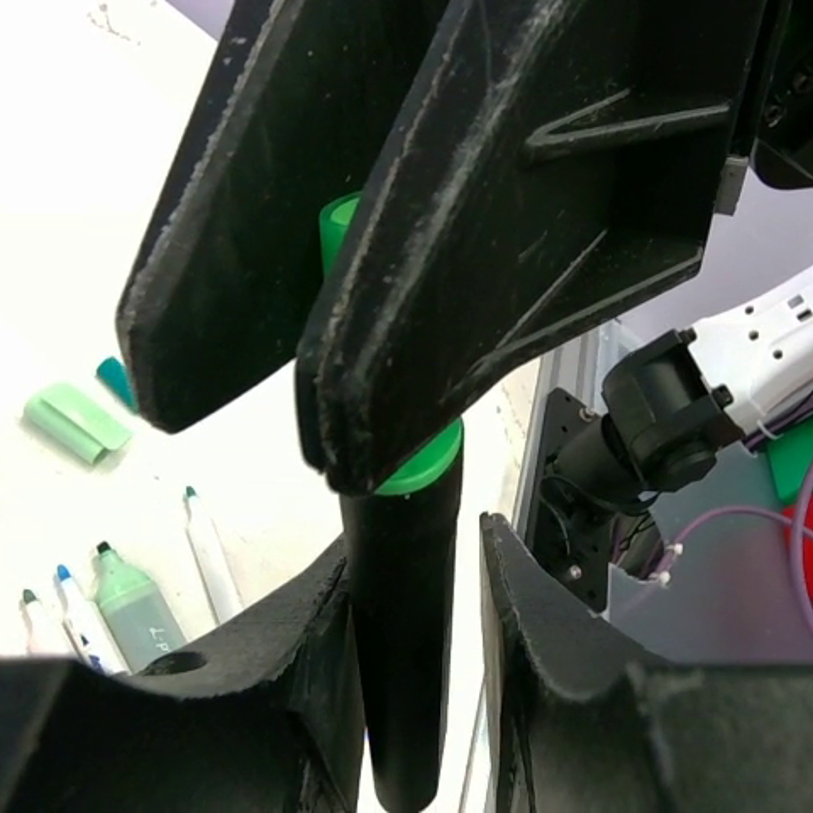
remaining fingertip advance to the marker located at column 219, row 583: 0.067 m
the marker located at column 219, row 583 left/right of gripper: Left
